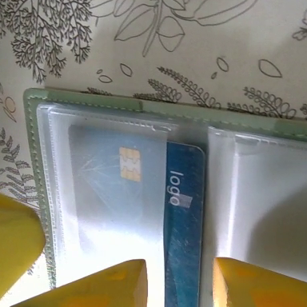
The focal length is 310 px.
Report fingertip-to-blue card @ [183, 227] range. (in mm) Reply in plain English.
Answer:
Right now, the blue card @ [183, 227] is 16 millimetres from the gripper tips.
